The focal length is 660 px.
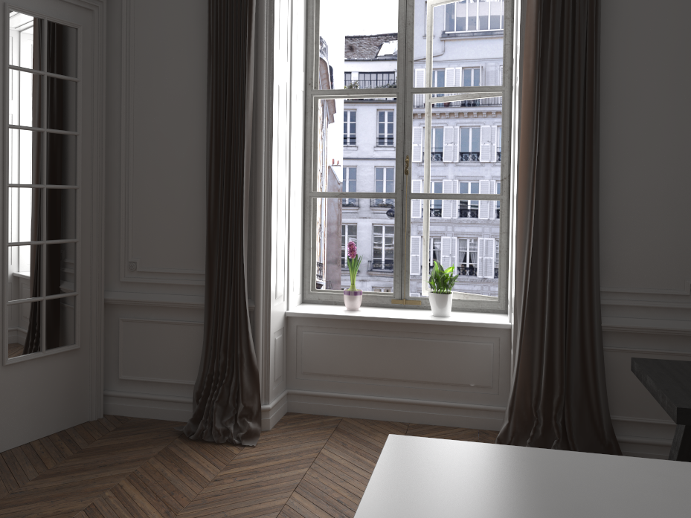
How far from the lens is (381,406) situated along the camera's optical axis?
442 centimetres

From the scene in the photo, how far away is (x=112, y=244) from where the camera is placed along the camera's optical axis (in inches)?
172

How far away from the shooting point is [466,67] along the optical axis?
719 centimetres

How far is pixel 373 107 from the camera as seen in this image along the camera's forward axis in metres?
7.41

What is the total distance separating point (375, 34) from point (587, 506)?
655 centimetres

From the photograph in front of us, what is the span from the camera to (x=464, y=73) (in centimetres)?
720

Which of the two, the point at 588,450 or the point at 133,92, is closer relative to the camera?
the point at 588,450

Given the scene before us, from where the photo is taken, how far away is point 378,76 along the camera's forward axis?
7370 millimetres

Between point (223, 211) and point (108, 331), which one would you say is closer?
point (223, 211)

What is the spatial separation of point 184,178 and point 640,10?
9.45 ft

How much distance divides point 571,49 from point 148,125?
264cm

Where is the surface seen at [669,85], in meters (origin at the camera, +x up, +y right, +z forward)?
(0.95, 1.78, 3.56)

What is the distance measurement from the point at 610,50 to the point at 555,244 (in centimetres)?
113

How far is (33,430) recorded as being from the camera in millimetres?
3945

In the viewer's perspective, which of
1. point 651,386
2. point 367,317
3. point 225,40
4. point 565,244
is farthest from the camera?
point 367,317

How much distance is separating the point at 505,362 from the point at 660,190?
140cm

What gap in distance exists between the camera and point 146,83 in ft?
13.8

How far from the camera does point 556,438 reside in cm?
364

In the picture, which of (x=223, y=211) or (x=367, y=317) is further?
(x=367, y=317)

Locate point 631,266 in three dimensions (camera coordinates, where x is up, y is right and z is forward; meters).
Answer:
(-0.04, 1.60, 3.69)

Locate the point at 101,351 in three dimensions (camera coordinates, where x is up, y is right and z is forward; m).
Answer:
(-0.60, -1.59, 4.32)

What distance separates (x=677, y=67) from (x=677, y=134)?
1.20 ft

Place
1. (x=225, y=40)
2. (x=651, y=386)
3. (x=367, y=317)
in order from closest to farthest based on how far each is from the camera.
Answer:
(x=651, y=386) → (x=225, y=40) → (x=367, y=317)
